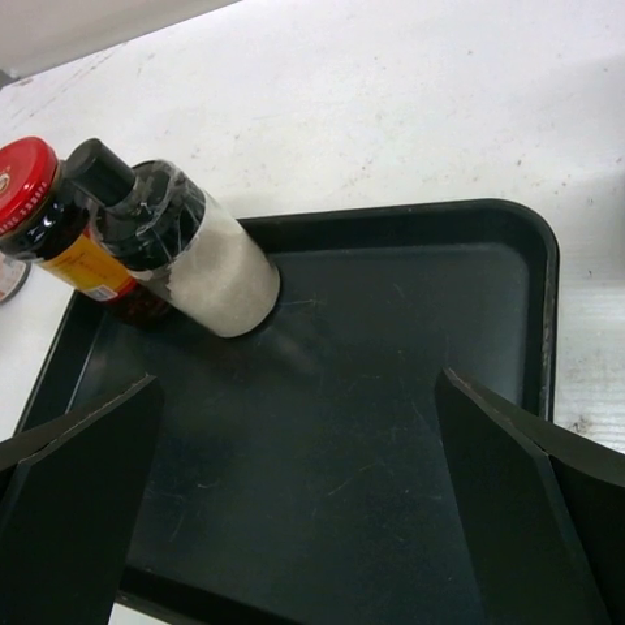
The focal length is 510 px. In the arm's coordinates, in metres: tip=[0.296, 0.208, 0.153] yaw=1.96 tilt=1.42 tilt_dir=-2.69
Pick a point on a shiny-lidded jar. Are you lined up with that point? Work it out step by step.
Shiny-lidded jar: at (18, 205)
Going straight down, the gripper lands at: (421, 478)
Error right in the picture ≈ -0.162 m
Error up in the picture ≈ 0.130 m
Picture right, in the arm's axes = (cos(yaw), sin(yaw)) = (cos(1.96), sin(1.96)) = (-0.379, 0.925)
Picture up, in the arm's axes = (-sin(yaw), cos(yaw)) = (-0.925, -0.379)
Move = error right × picture right + error up × picture up = -0.162 × (-0.379, 0.925) + 0.130 × (-0.925, -0.379) = (-0.059, -0.199) m
Target = tip + move = (0.296, 0.208) + (-0.059, -0.199) = (0.237, 0.009) m
Distance to move = √((-0.059)² + (-0.199)²) = 0.208 m
Lined up (within 0.02 m)? 0.208 ≥ 0.02, so no
